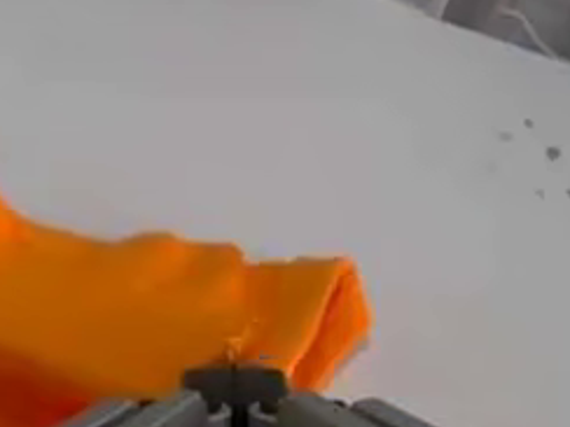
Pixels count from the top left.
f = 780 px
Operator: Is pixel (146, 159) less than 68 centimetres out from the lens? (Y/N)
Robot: Y
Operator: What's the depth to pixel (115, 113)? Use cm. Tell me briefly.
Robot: Approximately 41.2 centimetres.
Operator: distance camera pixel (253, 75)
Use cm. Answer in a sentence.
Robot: The depth is 48.0 centimetres.
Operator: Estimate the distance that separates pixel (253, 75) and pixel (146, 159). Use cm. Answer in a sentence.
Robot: My estimate is 12.1 centimetres.
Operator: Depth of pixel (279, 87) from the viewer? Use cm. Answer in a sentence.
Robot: The camera is 47.7 centimetres from pixel (279, 87).
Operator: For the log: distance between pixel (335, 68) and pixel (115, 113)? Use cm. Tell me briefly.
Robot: Approximately 16.6 centimetres.
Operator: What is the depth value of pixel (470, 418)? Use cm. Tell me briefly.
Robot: Roughly 31.7 centimetres.
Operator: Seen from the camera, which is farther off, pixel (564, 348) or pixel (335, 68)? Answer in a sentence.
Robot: Pixel (335, 68) is farther.
